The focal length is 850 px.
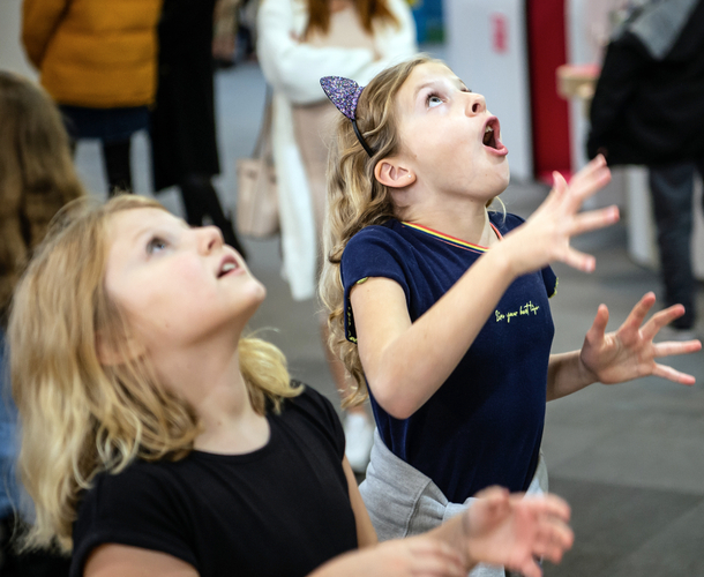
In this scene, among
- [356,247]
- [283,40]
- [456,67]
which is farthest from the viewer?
[456,67]

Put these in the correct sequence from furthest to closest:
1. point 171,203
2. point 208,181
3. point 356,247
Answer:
point 171,203, point 208,181, point 356,247

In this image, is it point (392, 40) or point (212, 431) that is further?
point (392, 40)

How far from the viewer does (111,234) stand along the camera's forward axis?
1.21m

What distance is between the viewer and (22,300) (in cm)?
123

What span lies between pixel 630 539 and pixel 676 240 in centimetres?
178

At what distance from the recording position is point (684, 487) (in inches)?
105

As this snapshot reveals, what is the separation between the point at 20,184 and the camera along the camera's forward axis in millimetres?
2143

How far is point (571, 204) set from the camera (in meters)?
1.00

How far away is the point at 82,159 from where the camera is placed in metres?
8.81

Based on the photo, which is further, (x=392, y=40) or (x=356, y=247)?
(x=392, y=40)

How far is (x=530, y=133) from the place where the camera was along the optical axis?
23.9 ft

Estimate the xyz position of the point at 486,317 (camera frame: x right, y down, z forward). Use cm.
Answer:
(17, 4, 105)

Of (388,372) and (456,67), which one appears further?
(456,67)

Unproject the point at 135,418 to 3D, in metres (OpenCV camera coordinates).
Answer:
(-0.29, 0.17, 1.13)

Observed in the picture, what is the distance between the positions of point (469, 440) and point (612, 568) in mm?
1272

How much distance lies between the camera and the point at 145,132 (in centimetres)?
427

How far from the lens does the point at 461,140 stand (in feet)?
4.17

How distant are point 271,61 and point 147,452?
76.9 inches

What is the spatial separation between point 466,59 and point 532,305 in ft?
23.4

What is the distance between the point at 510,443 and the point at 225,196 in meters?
6.05

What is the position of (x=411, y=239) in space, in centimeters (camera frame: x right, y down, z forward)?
(9, -7, 130)

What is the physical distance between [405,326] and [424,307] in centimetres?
11
